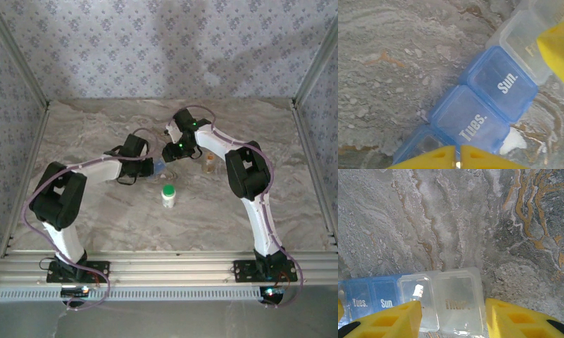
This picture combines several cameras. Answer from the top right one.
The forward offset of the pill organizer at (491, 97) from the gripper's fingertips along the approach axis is 2.3cm.
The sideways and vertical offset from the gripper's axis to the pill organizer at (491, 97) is 1.9cm to the right and 1.9cm up.
